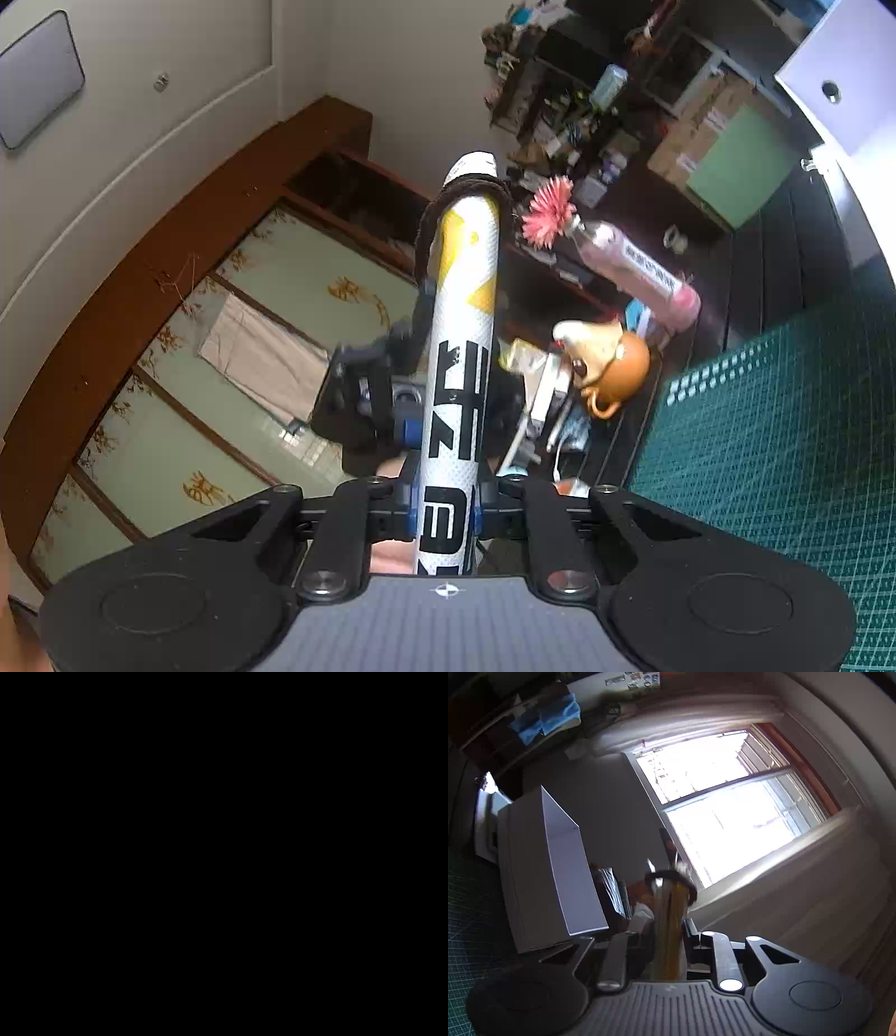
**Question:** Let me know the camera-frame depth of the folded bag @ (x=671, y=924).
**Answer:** Around 11.2 cm.

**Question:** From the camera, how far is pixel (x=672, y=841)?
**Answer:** Somewhere near 108.3 cm.

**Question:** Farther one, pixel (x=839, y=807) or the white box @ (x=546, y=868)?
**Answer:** It's pixel (x=839, y=807).

